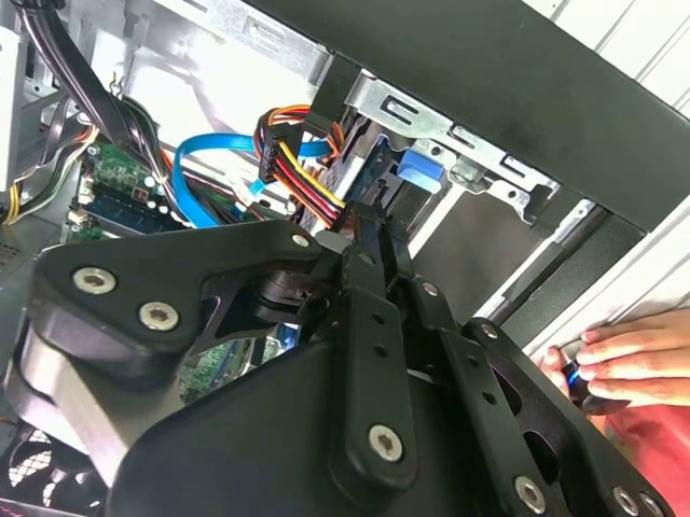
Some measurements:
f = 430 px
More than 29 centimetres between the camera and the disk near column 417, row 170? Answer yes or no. No.
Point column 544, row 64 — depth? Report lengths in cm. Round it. 13 centimetres.
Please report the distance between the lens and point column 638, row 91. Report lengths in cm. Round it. 13 centimetres.
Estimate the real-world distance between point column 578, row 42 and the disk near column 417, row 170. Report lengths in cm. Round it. 6 centimetres.
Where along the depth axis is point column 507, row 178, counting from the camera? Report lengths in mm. 152 millimetres.
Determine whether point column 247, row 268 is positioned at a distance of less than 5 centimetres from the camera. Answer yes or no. No.
